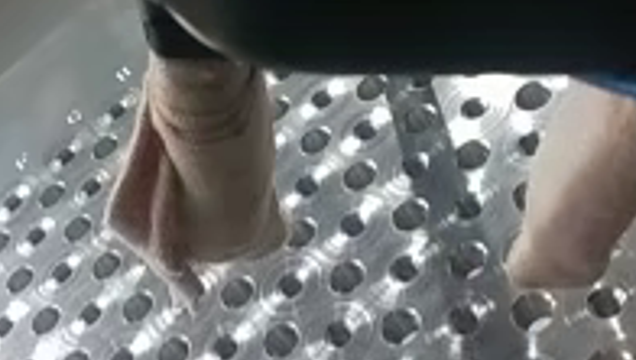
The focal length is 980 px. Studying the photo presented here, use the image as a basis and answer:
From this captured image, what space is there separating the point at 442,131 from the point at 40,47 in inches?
6.56

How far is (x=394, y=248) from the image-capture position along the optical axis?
21.6 centimetres

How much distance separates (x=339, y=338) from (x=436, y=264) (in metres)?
0.026

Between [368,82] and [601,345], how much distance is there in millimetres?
100

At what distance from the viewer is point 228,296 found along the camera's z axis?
0.230m

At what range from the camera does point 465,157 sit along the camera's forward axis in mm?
222

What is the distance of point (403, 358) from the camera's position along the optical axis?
198mm

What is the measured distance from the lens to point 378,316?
207 millimetres

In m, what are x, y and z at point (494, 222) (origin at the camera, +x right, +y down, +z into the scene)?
(0.038, 0.009, 0.208)

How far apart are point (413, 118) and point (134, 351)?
8.6cm

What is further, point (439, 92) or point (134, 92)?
point (134, 92)

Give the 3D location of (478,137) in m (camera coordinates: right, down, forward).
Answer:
(0.037, -0.010, 0.224)

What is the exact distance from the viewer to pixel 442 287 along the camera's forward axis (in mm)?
204

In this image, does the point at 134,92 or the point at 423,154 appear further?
the point at 134,92

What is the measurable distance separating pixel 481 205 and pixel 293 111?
0.220 ft

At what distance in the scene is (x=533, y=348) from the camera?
186 mm

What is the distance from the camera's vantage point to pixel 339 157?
241mm

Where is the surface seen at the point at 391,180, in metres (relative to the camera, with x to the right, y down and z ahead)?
(0.017, 0.000, 0.228)

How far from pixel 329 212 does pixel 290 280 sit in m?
0.019

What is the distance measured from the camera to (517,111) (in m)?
0.223
